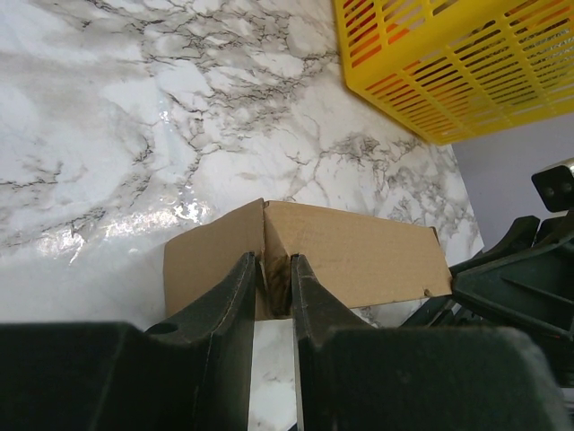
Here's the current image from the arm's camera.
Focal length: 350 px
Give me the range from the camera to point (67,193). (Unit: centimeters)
18.0 centimeters

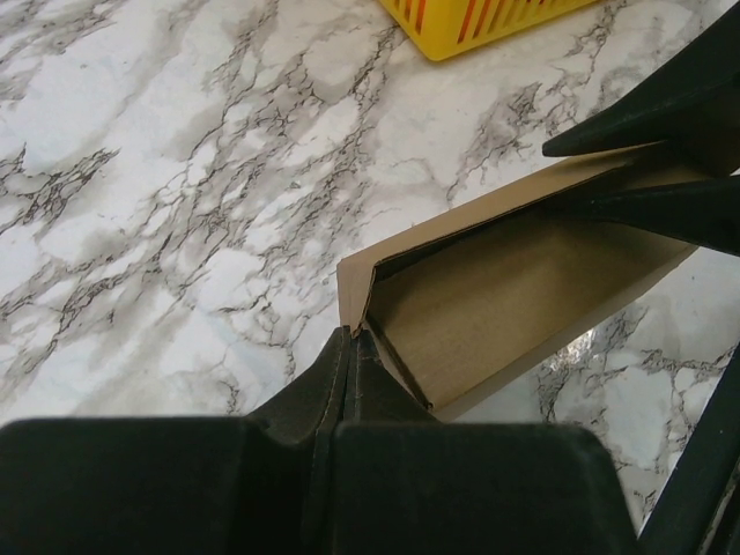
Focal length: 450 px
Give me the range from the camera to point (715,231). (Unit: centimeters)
11.6 centimeters

